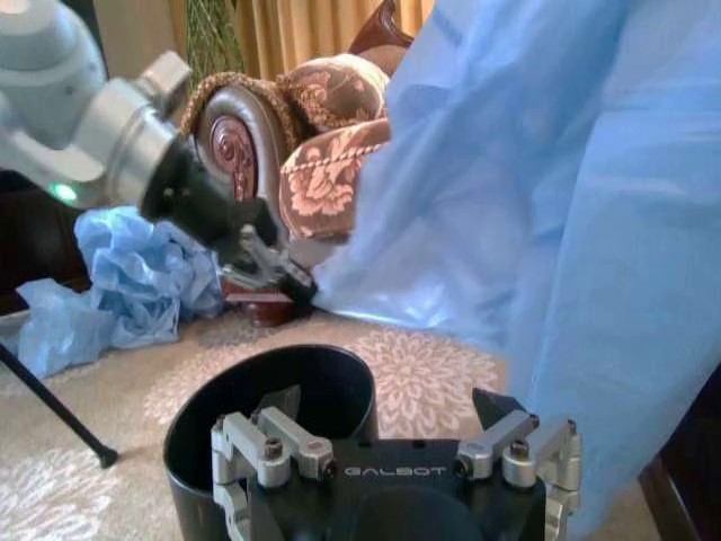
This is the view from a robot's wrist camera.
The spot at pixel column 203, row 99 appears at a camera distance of 111 cm.
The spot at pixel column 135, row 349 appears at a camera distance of 123 cm.
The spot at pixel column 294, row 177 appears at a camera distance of 102 cm.
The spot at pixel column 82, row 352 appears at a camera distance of 117 cm.
